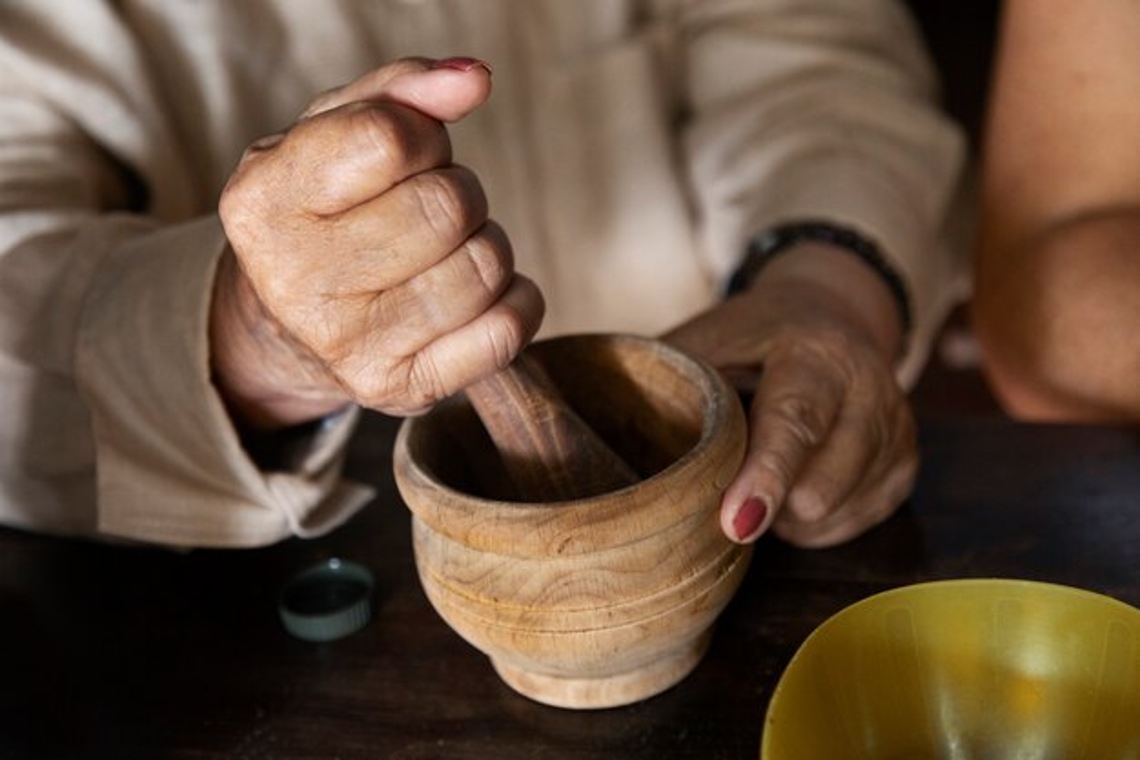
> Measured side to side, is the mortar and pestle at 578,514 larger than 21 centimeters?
No.
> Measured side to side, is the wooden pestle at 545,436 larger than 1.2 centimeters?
Yes.
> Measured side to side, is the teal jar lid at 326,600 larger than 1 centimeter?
Yes.
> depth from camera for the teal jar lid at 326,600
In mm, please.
~587 millimeters.
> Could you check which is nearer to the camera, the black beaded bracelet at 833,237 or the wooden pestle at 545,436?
The wooden pestle.
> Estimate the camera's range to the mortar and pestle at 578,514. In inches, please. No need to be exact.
~19 inches.
